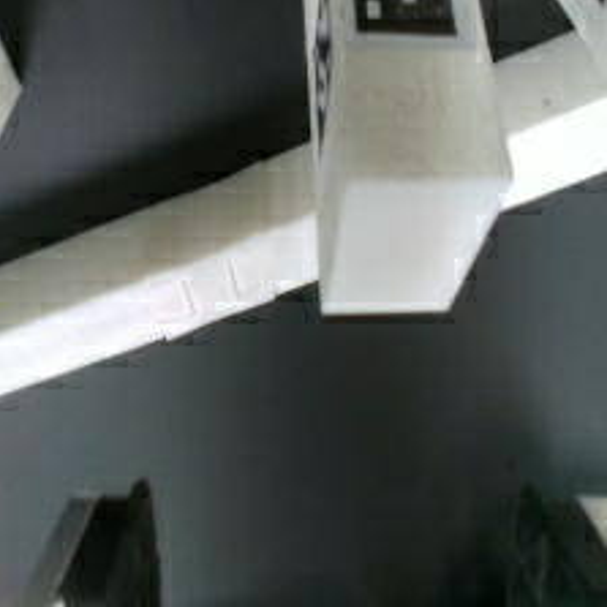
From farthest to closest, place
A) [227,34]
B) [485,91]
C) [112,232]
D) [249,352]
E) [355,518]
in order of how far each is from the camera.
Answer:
[355,518] → [249,352] → [112,232] → [227,34] → [485,91]

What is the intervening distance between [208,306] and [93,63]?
70 millimetres

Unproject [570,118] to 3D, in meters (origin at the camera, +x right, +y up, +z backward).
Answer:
(0.098, 0.038, -0.157)

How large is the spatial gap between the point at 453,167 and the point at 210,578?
0.313 m

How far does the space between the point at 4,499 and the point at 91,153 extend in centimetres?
17.9

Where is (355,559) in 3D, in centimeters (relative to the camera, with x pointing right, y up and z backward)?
(4.1, -11.3, -34.0)

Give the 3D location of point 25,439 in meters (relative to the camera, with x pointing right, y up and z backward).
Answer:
(-0.168, -0.046, -0.262)

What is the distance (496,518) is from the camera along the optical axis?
12.82 inches

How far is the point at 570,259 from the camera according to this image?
0.750ft

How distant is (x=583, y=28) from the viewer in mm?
104

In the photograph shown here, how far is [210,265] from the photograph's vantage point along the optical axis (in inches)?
6.92

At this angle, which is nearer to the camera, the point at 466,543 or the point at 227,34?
the point at 227,34

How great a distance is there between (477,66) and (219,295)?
0.410 feet

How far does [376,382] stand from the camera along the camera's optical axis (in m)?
0.259

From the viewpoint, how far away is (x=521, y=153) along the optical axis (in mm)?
162

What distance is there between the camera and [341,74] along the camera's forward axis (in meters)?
0.077

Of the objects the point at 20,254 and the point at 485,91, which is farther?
the point at 20,254

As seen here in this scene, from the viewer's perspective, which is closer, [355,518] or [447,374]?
[447,374]

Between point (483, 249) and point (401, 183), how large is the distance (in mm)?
169

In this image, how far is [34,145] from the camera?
0.185 m

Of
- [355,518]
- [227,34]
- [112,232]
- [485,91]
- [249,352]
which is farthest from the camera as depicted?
[355,518]

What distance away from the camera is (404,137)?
7.4cm

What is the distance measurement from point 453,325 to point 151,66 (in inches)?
6.81
